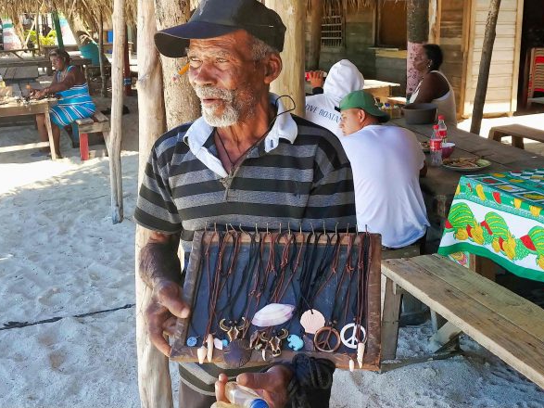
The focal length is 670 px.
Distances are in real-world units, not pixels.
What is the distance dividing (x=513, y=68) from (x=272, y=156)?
31.2 feet

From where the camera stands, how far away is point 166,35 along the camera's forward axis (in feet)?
6.28

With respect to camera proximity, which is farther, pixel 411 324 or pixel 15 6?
pixel 15 6

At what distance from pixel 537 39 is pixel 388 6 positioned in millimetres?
2846

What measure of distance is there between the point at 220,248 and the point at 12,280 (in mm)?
3932

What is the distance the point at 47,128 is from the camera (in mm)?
9199

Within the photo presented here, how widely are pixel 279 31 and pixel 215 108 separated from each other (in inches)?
12.1

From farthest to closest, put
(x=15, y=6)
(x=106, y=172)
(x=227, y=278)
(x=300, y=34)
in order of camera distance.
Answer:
(x=15, y=6)
(x=106, y=172)
(x=300, y=34)
(x=227, y=278)

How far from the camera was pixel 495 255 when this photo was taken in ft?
11.1

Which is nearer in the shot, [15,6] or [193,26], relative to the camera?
[193,26]

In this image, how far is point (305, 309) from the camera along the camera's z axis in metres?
1.72

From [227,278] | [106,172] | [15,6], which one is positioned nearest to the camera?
[227,278]

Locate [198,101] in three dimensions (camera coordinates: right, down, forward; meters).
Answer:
(-0.33, -0.46, 3.03)

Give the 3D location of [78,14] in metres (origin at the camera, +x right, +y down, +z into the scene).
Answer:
(-3.69, -3.62, 13.00)

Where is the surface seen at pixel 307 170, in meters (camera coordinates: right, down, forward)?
(0.10, -0.10, 1.93)

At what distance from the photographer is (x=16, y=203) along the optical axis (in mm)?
7328

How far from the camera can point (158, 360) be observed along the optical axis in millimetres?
2903

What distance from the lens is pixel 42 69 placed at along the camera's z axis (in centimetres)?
1967

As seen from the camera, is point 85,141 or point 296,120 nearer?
point 296,120

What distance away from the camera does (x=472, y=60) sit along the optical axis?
10057mm

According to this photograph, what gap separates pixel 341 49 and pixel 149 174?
39.9 ft

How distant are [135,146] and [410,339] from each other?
6.48m

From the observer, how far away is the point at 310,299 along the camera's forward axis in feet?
5.70
